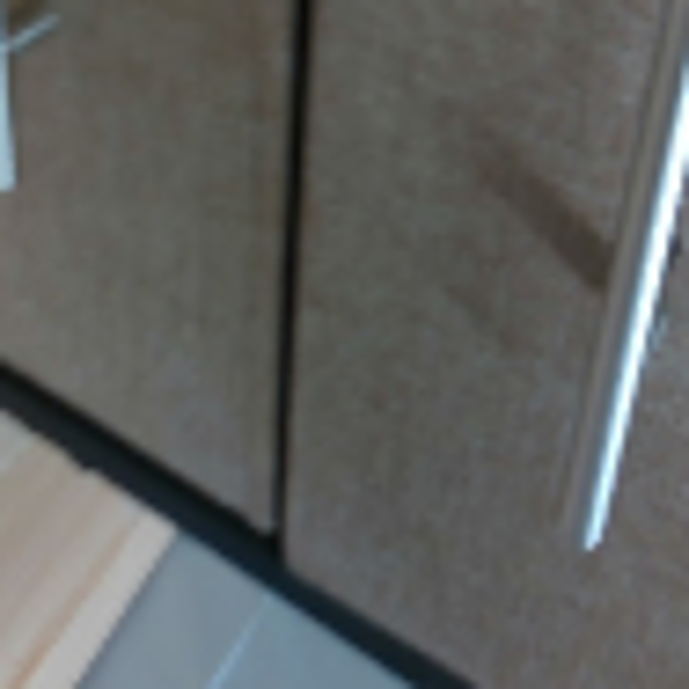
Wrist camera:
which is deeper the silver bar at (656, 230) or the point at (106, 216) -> The point at (106, 216).
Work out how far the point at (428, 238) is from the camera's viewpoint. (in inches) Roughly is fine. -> 10 inches.
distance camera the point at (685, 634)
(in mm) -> 274 millimeters.
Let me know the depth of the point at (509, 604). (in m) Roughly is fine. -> 0.30 meters.
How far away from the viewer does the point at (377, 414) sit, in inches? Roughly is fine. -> 12 inches.
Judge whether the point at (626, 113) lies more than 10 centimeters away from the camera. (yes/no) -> Yes.
